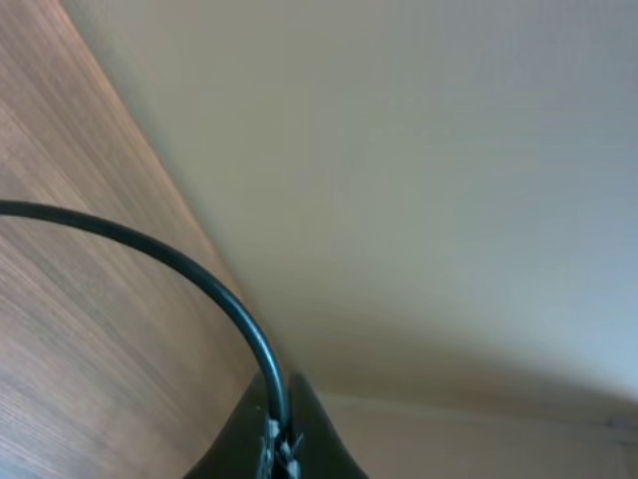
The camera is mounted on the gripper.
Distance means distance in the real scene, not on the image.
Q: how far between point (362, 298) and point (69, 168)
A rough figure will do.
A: ~48 cm
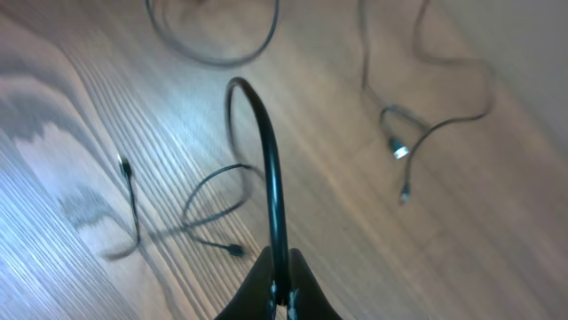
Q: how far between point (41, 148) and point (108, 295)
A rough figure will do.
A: ~18 cm
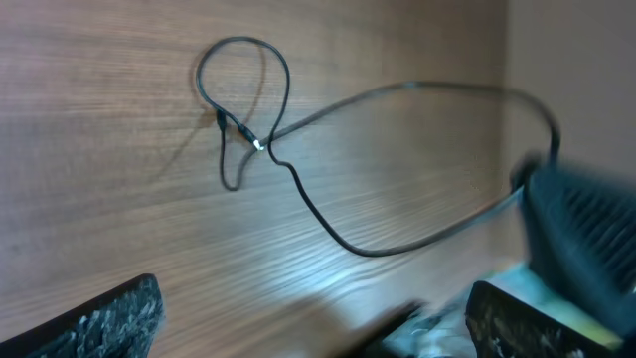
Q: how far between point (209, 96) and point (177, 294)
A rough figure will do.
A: ~19 cm
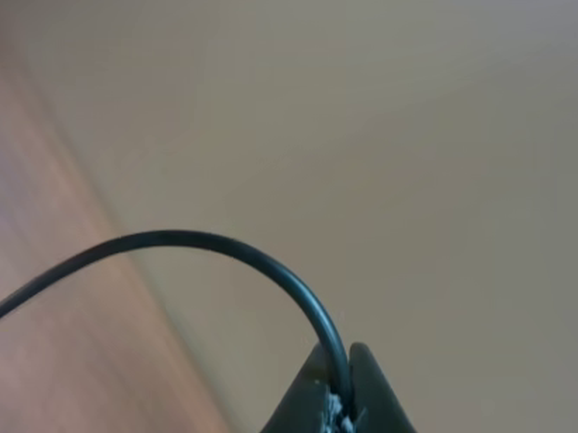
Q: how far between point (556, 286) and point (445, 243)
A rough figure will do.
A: ~11 cm
